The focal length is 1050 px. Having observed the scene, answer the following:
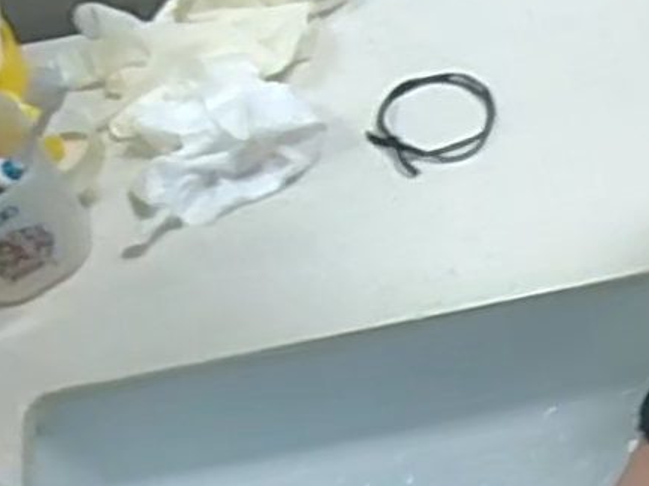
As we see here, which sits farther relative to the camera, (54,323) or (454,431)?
(454,431)

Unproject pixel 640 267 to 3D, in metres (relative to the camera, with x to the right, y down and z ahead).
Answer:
(0.157, 0.012, 0.510)

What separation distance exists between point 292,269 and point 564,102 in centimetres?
17.9

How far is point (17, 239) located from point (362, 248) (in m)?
0.169

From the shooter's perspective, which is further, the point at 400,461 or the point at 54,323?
the point at 400,461

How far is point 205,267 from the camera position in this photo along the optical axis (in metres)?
0.549

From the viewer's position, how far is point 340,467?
24.83 inches

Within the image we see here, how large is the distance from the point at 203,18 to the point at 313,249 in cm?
15.7

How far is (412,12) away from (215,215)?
0.176 m

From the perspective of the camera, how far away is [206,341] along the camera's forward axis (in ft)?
1.719

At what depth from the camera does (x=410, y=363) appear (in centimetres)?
62.2

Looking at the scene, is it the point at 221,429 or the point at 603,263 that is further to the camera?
the point at 221,429

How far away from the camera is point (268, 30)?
59.2 centimetres

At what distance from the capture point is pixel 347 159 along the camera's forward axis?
56.8cm

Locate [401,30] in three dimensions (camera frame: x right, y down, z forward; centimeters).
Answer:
(4.6, -12.5, 61.4)

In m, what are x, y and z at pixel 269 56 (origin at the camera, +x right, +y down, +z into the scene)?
(-0.030, -0.104, 0.584)

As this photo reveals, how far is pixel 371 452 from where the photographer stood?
2.066 feet

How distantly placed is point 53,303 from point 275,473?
17.5cm

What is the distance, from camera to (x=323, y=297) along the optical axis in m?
0.531

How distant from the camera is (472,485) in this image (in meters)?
0.622

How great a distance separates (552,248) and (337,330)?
0.117 m
